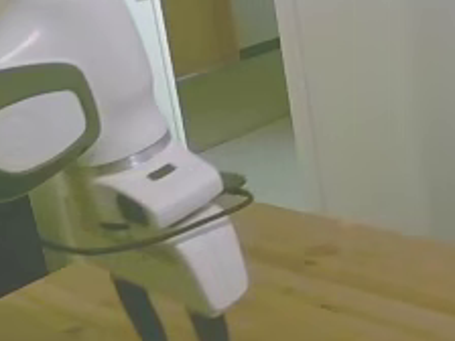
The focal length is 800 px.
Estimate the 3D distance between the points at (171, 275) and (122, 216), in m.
0.062
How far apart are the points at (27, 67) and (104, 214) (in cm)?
13.3
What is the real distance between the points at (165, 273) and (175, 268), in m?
0.019
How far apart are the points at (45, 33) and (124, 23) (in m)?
0.059
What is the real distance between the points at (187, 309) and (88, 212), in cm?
11.1
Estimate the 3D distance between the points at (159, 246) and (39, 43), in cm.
18.0
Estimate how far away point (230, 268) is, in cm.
60.0
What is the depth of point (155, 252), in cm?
62.3
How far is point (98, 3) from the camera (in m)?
0.569
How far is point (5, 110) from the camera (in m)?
0.507
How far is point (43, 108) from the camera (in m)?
0.525
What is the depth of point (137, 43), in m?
0.595
